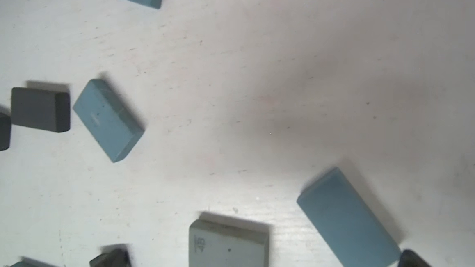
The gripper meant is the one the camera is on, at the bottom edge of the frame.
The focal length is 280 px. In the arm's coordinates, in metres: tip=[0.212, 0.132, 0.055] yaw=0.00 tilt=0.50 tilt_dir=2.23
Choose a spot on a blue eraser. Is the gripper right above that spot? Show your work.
Blue eraser: pixel (346, 223)
Going straight down, the gripper lands at: (290, 205)
Error right in the image ≈ 0.028 m
Error up in the image ≈ -0.001 m
Image right, in the arm's axes = (cos(yaw), sin(yaw)) = (cos(0.00), sin(0.00)) = (1.000, 0.000)
Image up, in the arm's axes = (-sin(yaw), cos(yaw)) = (0.000, 1.000)
Move = error right * image right + error up * image up = 0.028 * (1.000, 0.000) + (-0.001) * (0.000, 1.000) = (0.028, -0.001) m
Target = tip + move = (0.212, 0.132) + (0.028, -0.001) = (0.240, 0.131) m
Length of the move = sqrt(0.028^2 + (-0.001)^2) = 0.028 m
Lined up (within 0.02 m)? 0.028 >= 0.02, so no
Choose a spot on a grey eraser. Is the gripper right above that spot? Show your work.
Grey eraser: pixel (228, 250)
Going straight down, the gripper lands at: (290, 205)
Error right in the image ≈ -0.031 m
Error up in the image ≈ -0.024 m
Image right, in the arm's axes = (cos(yaw), sin(yaw)) = (cos(0.00), sin(0.00)) = (1.000, 0.000)
Image up, in the arm's axes = (-sin(yaw), cos(yaw)) = (0.000, 1.000)
Move = error right * image right + error up * image up = -0.031 * (1.000, 0.000) + (-0.024) * (0.000, 1.000) = (-0.031, -0.024) m
Target = tip + move = (0.212, 0.132) + (-0.031, -0.024) = (0.181, 0.108) m
Length of the move = sqrt((-0.031)^2 + (-0.024)^2) = 0.039 m
Lined up (within 0.02 m)? 0.039 >= 0.02, so no
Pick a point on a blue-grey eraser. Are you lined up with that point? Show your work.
Blue-grey eraser: pixel (116, 131)
Going straight down, the gripper lands at: (290, 205)
Error right in the image ≈ -0.104 m
Error up in the image ≈ 0.031 m
Image right, in the arm's axes = (cos(yaw), sin(yaw)) = (cos(0.00), sin(0.00)) = (1.000, 0.000)
Image up, in the arm's axes = (-sin(yaw), cos(yaw)) = (0.000, 1.000)
Move = error right * image right + error up * image up = -0.104 * (1.000, 0.000) + 0.031 * (0.000, 1.000) = (-0.104, 0.031) m
Target = tip + move = (0.212, 0.132) + (-0.104, 0.031) = (0.108, 0.163) m
Length of the move = sqrt((-0.104)^2 + 0.031^2) = 0.109 m
Lined up (within 0.02 m)? 0.109 >= 0.02, so no
